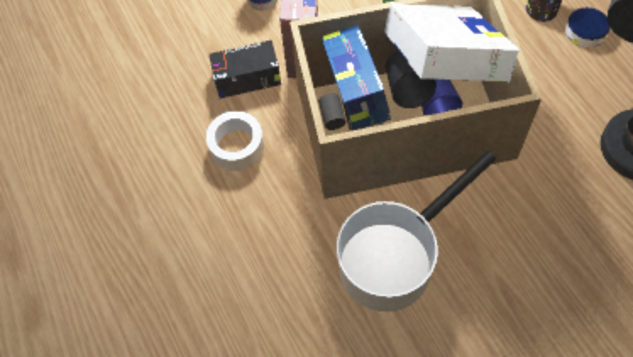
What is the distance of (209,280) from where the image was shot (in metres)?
1.398

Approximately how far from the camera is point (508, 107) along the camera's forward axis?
128.5cm

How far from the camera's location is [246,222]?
144.4 centimetres

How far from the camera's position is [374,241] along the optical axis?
141.4 cm

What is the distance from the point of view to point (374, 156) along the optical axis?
1.343 m

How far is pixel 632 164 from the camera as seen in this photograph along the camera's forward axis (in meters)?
1.426

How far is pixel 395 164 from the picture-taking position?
4.561 ft

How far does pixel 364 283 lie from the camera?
54.31 inches

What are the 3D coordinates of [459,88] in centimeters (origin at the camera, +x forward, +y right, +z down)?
(155.1, 28.9, -18.3)

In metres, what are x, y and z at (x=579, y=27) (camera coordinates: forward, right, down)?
(1.566, 0.539, -0.310)

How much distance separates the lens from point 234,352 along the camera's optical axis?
1.339 meters
